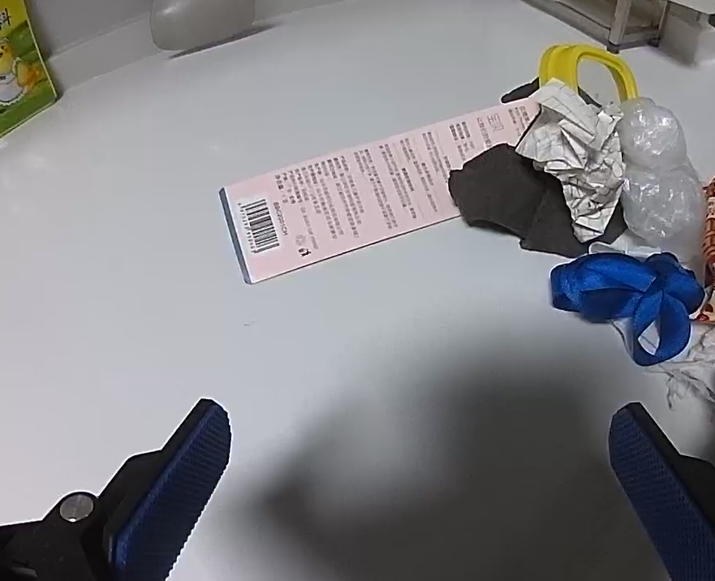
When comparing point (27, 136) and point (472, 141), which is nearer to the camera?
point (472, 141)

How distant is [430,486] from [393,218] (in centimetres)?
13.4

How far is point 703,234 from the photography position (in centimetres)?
20.3

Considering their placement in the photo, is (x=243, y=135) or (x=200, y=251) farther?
(x=243, y=135)

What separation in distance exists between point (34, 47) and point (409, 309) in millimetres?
412

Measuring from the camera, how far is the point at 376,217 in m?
0.250

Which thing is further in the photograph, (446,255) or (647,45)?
(647,45)

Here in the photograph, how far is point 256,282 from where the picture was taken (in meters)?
0.238

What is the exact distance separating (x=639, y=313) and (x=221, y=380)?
0.181 metres

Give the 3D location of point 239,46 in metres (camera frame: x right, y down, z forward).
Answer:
(-0.113, -0.220, 0.408)

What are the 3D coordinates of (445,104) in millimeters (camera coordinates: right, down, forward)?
(60, -129, 325)

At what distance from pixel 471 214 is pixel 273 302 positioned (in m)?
0.105

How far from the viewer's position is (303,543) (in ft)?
0.537

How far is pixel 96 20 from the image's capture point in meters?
0.371

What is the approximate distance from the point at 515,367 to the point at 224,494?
0.426 feet

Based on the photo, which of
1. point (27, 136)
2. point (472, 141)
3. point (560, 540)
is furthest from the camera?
point (27, 136)

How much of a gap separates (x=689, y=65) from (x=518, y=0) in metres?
0.202

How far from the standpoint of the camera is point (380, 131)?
12.11 inches

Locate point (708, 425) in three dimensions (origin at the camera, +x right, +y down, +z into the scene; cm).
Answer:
(15.1, 6.2, 17.2)

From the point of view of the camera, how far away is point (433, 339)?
0.213m

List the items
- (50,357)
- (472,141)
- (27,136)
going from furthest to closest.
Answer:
(27,136) → (472,141) → (50,357)

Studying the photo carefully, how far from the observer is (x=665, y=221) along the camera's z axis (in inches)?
8.24

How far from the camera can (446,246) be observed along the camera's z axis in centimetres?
24.5
